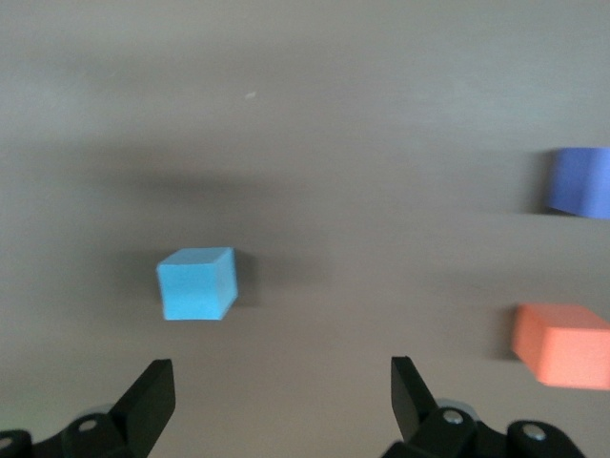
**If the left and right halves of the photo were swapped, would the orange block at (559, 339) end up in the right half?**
No.

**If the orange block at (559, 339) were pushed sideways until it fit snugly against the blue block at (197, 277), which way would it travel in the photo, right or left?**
Left.

